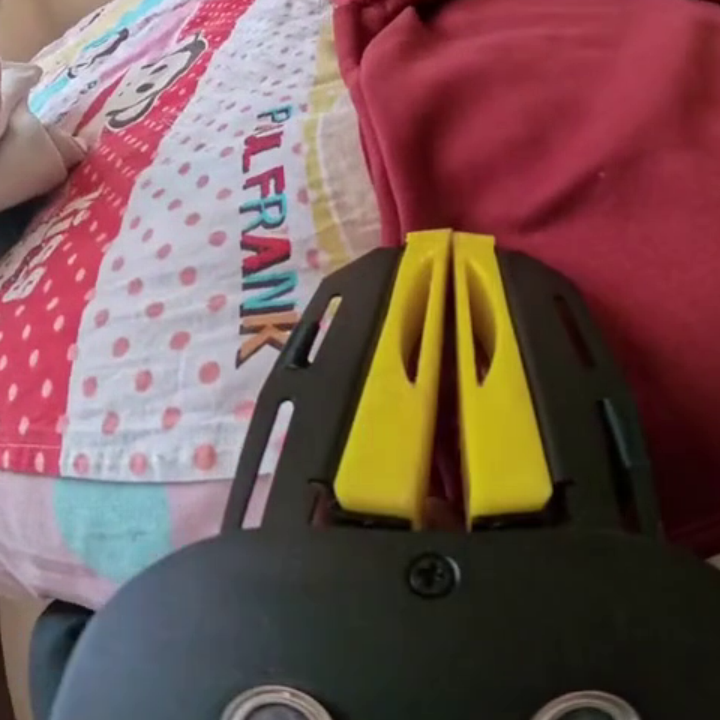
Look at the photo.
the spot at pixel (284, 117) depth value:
0.233 m
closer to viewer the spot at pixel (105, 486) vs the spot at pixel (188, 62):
the spot at pixel (105, 486)
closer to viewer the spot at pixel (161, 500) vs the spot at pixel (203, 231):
the spot at pixel (161, 500)
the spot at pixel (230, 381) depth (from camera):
0.157 m
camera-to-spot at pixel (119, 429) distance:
0.164 m
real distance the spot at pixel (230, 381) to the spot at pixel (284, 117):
0.172 m
